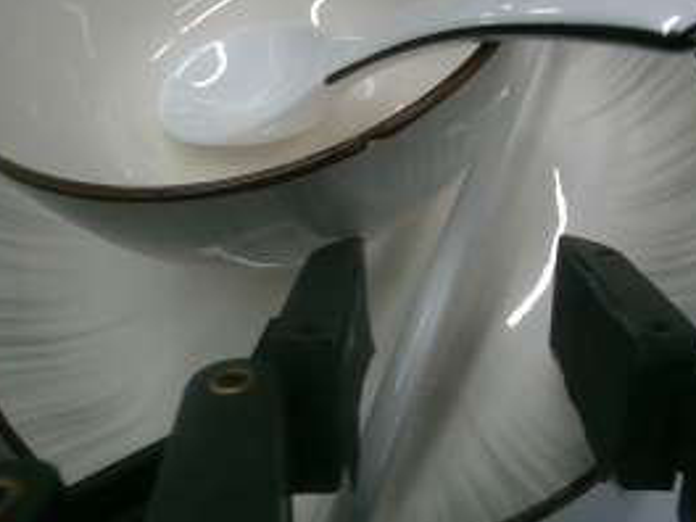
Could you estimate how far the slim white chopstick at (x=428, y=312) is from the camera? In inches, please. 5.4
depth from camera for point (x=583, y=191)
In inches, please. 5.7
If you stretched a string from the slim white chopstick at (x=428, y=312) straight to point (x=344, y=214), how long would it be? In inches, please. 2.0
